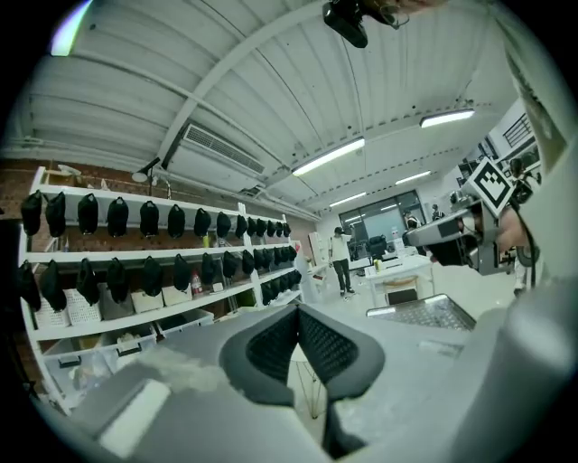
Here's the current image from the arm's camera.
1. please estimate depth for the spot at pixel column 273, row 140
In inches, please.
68.7 in
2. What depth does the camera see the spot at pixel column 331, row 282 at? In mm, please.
4097 mm
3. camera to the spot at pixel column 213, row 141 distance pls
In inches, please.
48.6 in
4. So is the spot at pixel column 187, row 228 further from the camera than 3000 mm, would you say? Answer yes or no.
No
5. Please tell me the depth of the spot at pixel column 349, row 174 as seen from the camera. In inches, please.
128.0 in
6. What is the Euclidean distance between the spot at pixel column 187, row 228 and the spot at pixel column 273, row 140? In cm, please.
170.2 cm
